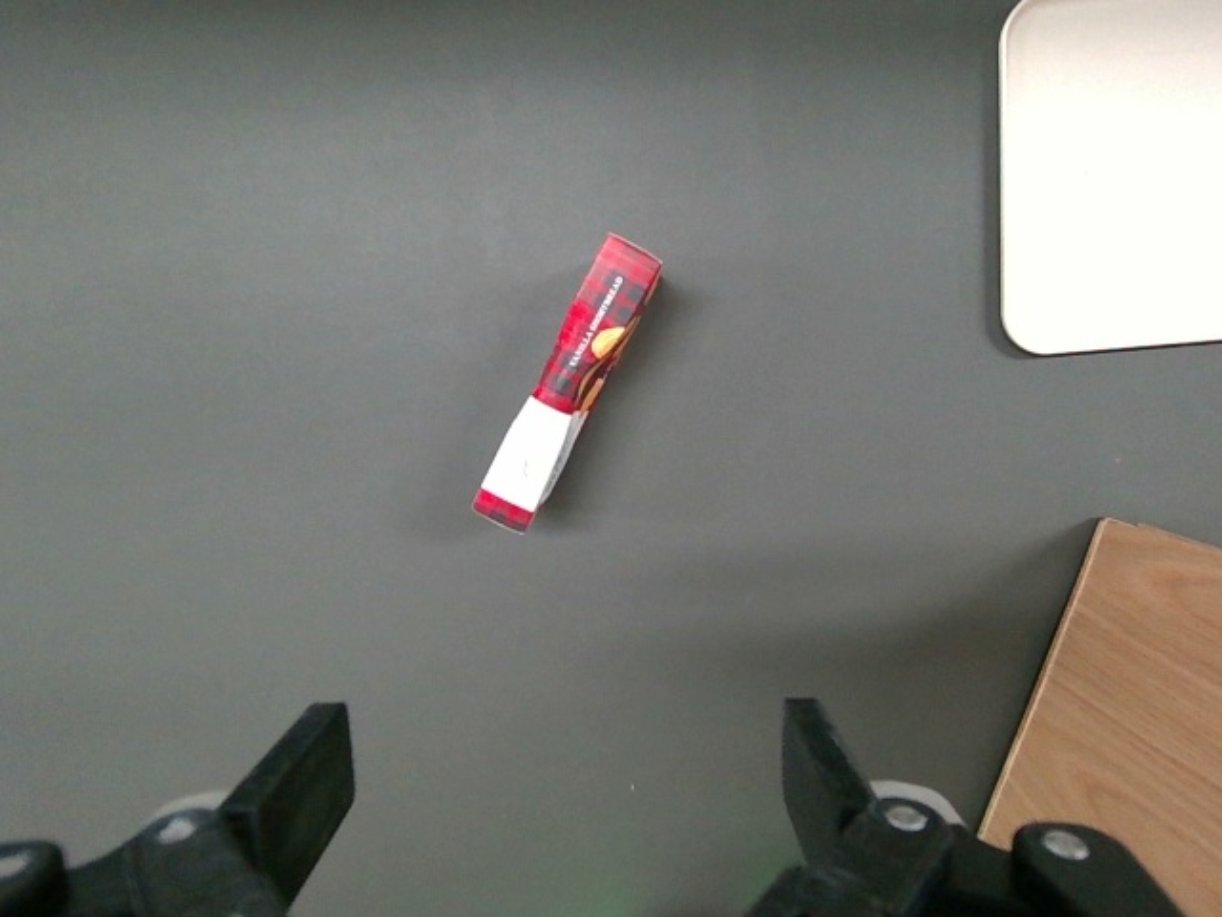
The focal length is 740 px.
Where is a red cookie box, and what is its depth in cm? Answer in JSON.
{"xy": [575, 381], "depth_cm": 49.3}
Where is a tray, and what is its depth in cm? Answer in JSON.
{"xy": [1116, 172], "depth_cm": 56.2}
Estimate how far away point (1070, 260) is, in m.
0.572
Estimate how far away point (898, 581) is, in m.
0.613
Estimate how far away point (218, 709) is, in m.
0.643
